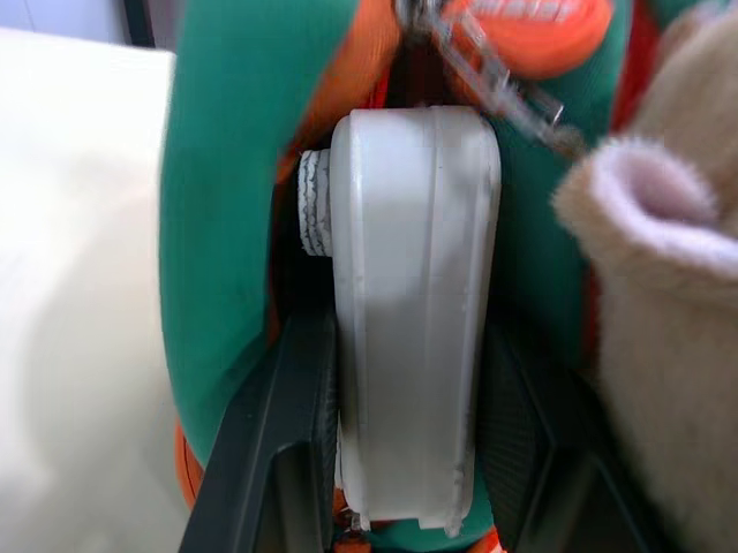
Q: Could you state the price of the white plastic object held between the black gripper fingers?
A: The price of the white plastic object cannot be determined from the photo.
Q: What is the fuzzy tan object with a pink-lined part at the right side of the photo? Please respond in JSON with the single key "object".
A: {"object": "plush toy"}
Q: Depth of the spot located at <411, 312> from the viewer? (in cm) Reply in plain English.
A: Roughly 7.4 cm.
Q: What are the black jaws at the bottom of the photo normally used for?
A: Gripping and holding objects.
